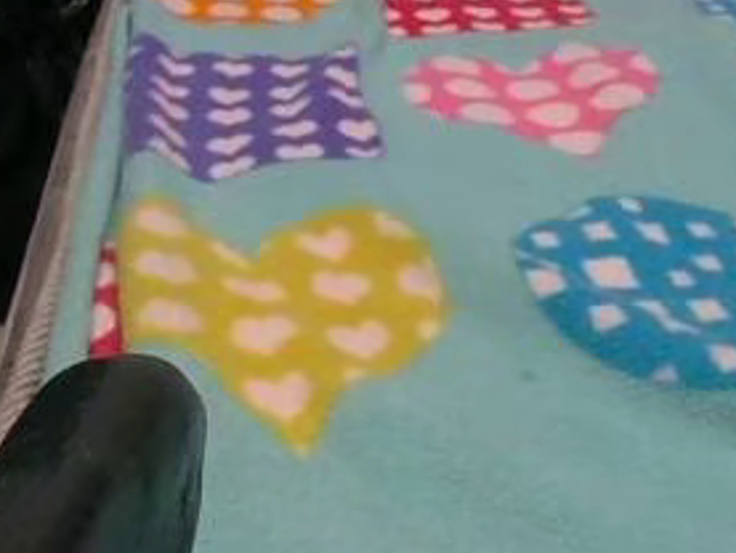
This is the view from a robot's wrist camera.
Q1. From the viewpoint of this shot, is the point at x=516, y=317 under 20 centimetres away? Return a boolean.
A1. False

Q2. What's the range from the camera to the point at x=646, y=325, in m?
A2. Roughly 0.342 metres from the viewpoint.

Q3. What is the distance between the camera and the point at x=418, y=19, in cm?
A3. Depth: 62.5 centimetres.

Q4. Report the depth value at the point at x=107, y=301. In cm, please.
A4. The depth is 35.4 centimetres.

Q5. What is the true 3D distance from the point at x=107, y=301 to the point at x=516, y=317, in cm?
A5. Roughly 13.3 centimetres.

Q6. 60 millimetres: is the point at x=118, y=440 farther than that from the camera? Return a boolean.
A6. True

